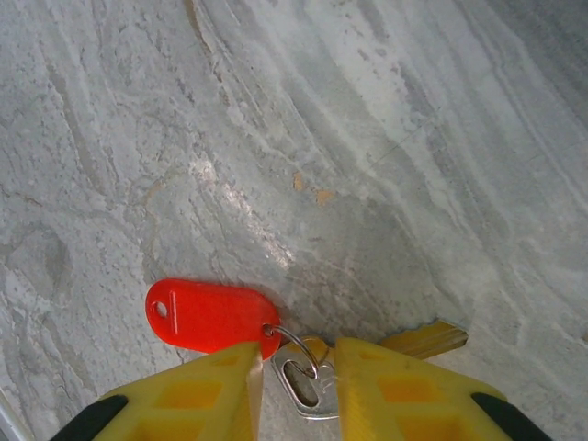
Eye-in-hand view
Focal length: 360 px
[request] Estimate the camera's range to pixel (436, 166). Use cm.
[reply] 8.2 cm
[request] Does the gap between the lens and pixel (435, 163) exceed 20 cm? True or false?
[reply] False
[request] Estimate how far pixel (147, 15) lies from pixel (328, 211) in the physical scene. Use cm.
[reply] 7.8 cm
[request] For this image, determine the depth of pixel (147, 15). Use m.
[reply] 0.103 m
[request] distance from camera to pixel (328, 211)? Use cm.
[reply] 9.3 cm
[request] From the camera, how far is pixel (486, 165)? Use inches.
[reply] 3.1 in
